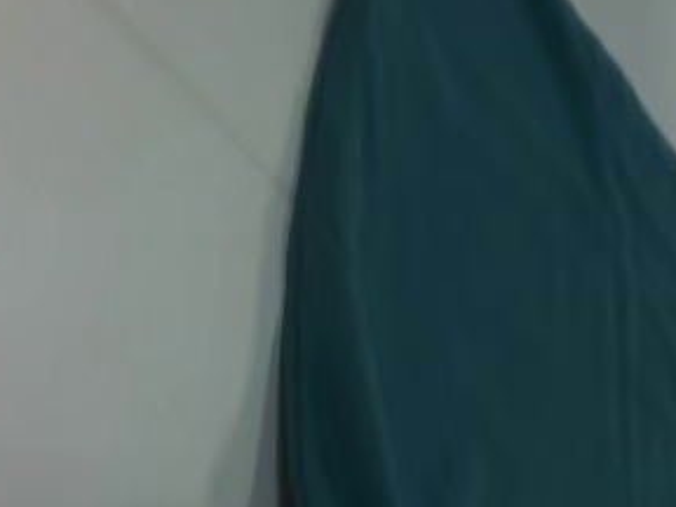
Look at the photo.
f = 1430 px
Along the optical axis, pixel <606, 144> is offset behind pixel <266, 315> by 26.0 centimeters.
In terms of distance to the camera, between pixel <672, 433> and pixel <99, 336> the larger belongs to pixel <672, 433>.
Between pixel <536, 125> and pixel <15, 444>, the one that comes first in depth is pixel <15, 444>.
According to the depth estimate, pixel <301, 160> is 38.9 centimeters from the camera.
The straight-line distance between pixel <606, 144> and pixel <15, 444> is 39.3 centimeters.
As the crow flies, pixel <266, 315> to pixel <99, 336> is 6.2 centimeters.
